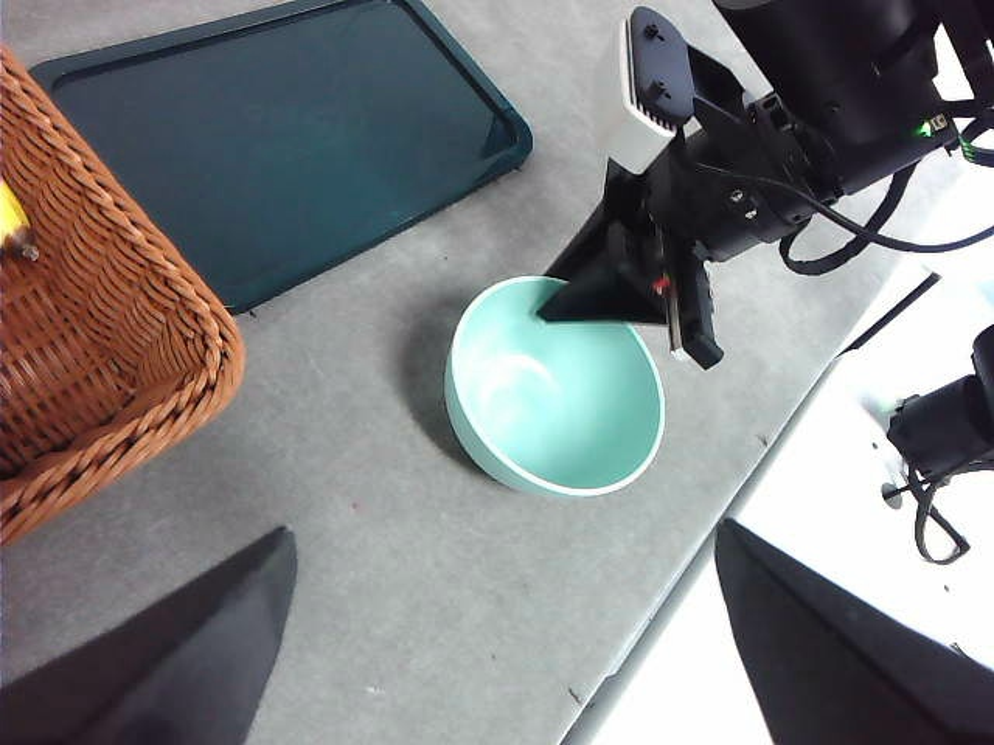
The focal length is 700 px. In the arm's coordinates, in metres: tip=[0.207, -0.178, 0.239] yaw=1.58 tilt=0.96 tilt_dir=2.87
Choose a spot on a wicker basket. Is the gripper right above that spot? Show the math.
Wicker basket: pixel (121, 353)
Spot straight below the gripper: (323, 696)
Error right in the picture: about -0.107 m
Error up in the picture: about 0.128 m
Picture right, in the arm's axes = (cos(yaw), sin(yaw)) = (cos(1.58), sin(1.58)) = (-0.009, 1.000)
Picture up, in the arm's axes = (-sin(yaw), cos(yaw)) = (-1.000, -0.009)
Move = error right * picture right + error up * picture up = -0.107 * (-0.009, 1.000) + 0.128 * (-1.000, -0.009) = (-0.127, -0.108) m
Goal = tip + move = (0.207, -0.178) + (-0.127, -0.108) = (0.080, -0.286) m
Length of the move = sqrt((-0.127)^2 + (-0.108)^2) = 0.167 m
Lined up (within 0.02 m)? 0.167 >= 0.02, so no
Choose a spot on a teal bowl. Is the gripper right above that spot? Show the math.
Teal bowl: pixel (553, 404)
Spot straight below the gripper: (323, 696)
Error right in the picture: about 0.110 m
Error up in the picture: about 0.158 m
Picture right, in the arm's axes = (cos(yaw), sin(yaw)) = (cos(1.58), sin(1.58)) = (-0.009, 1.000)
Picture up, in the arm's axes = (-sin(yaw), cos(yaw)) = (-1.000, -0.009)
Move = error right * picture right + error up * picture up = 0.110 * (-0.009, 1.000) + 0.158 * (-1.000, -0.009) = (-0.159, 0.109) m
Goal = tip + move = (0.207, -0.178) + (-0.159, 0.109) = (0.048, -0.069) m
Length of the move = sqrt((-0.159)^2 + 0.109^2) = 0.193 m
Lined up (within 0.02 m)? 0.193 >= 0.02, so no
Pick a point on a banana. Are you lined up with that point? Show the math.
Banana: pixel (16, 228)
Spot straight below the gripper: (323, 696)
Error right in the picture: about -0.151 m
Error up in the picture: about 0.159 m
Picture right, in the arm's axes = (cos(yaw), sin(yaw)) = (cos(1.58), sin(1.58)) = (-0.009, 1.000)
Picture up, in the arm's axes = (-sin(yaw), cos(yaw)) = (-1.000, -0.009)
Move = error right * picture right + error up * picture up = -0.151 * (-0.009, 1.000) + 0.159 * (-1.000, -0.009) = (-0.158, -0.152) m
Goal = tip + move = (0.207, -0.178) + (-0.158, -0.152) = (0.049, -0.330) m
Length of the move = sqrt((-0.158)^2 + (-0.152)^2) = 0.219 m
Lined up (within 0.02 m)? 0.219 >= 0.02, so no
